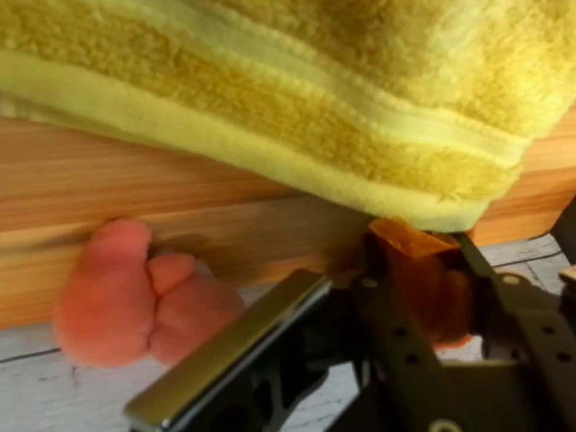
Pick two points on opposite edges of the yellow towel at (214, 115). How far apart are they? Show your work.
True size: about 14.8 cm
Edges: (3, 115), (563, 115)
Size in pixels = 563 - 3 = 560 px
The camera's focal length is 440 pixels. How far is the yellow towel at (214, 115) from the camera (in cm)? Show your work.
Depth = focal length * true size / size in pixels = 440 * 14.8 / 560 = 11.6 cm
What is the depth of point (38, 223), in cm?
13.3
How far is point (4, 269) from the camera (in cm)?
14.2
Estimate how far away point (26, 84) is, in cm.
9.6
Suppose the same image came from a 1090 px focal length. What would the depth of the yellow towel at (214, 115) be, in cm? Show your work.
Depth = focal length * true size / size in pixels = 1090 * 14.8 / 560 = 28.8 cm
